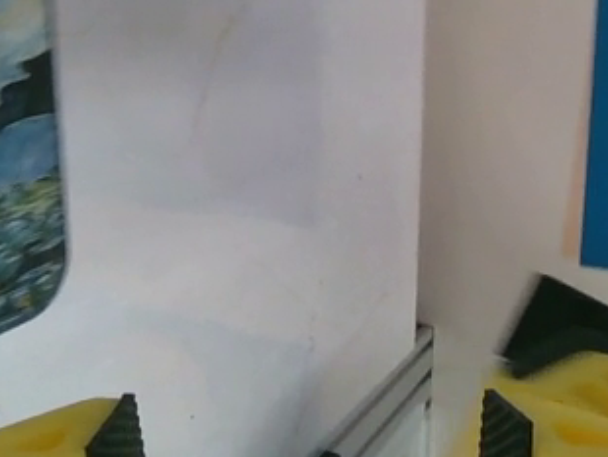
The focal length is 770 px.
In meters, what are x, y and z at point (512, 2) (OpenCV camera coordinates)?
(0.173, -0.186, 0.623)

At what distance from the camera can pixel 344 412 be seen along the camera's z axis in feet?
1.839

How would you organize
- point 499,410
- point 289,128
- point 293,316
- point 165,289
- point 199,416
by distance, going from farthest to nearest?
1. point 293,316
2. point 289,128
3. point 199,416
4. point 165,289
5. point 499,410

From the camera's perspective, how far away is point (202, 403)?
0.398 m

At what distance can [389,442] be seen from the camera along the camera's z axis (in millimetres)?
651

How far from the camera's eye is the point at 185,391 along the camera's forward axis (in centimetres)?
38.2

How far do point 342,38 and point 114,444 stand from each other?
42.5cm

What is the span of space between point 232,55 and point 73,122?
11.2 centimetres

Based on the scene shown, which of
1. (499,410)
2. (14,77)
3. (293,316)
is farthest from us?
(293,316)

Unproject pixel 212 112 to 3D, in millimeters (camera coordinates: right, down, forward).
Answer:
(-44, -56, 370)

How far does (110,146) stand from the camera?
0.310m

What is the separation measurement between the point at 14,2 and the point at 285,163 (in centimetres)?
27.7

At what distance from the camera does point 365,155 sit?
540mm

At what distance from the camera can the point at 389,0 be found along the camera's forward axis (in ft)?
1.780

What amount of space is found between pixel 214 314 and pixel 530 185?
359mm

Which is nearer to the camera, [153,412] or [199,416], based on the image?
[153,412]

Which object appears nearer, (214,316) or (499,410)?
(499,410)

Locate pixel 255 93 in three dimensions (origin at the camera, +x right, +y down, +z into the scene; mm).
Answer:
(-25, -71, 402)

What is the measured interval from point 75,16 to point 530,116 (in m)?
0.450

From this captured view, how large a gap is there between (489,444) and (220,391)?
33.0 cm

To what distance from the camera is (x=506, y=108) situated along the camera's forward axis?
64.6cm

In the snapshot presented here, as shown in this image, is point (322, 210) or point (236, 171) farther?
point (322, 210)

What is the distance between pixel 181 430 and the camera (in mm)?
383
